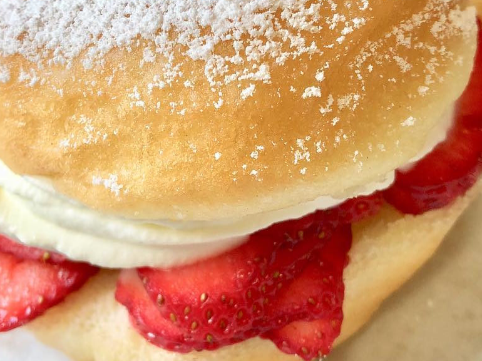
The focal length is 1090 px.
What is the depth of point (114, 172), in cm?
16.6
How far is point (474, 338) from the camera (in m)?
0.199
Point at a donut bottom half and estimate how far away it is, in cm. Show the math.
Location: (247, 359)
Edge pixels: (75, 359), (471, 200)
Apparent size = √((471 − 75)² + (359 − 200)²) = 427 px
Physical size ≈ 7.5 cm
Distance from the camera = focal length × physical size / apparent size = 1090 × 7.5 / 427 = 19.1 cm
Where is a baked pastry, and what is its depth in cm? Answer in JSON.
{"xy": [206, 92], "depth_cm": 16.4}
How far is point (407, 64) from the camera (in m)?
0.168
